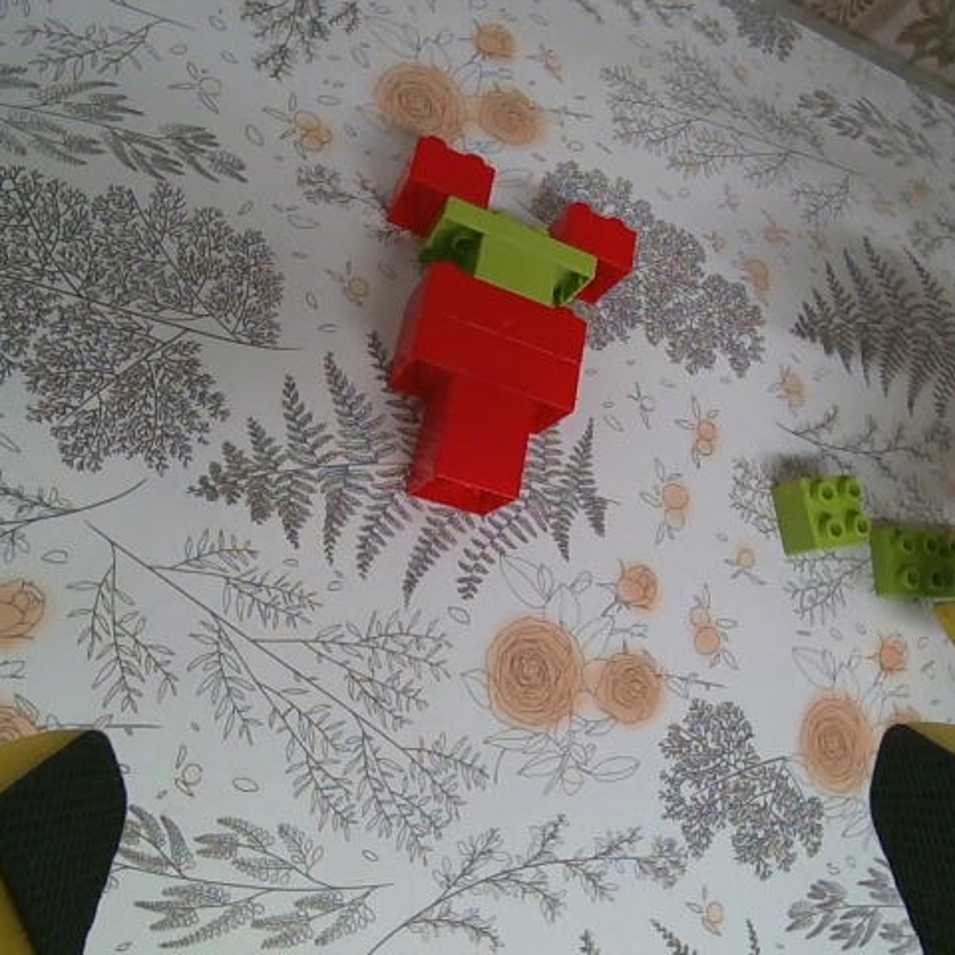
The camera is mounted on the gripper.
Query: Give your best guess for how wide the green brick near x=820, y=516 is. I need it in centimetres. No need to be exact. Format: JSON
Result: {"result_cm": 4}
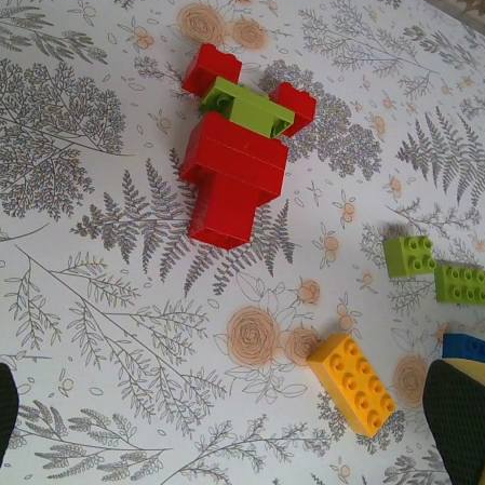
Query: Give your best guess for how wide the orange-yellow brick near x=338, y=363 is. I need it in centimetres. No need to be exact. Format: JSON
Result: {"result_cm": 3}
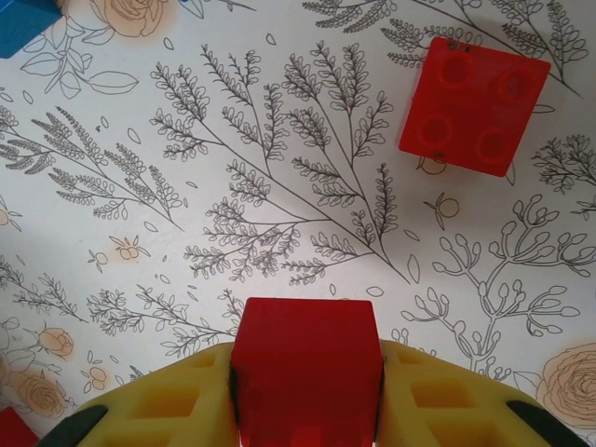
Query: Give your best guess for how wide the glossy red brick near x=477, y=93 is. I need it in centimetres. No need to be exact. Format: JSON
Result: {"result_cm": 3}
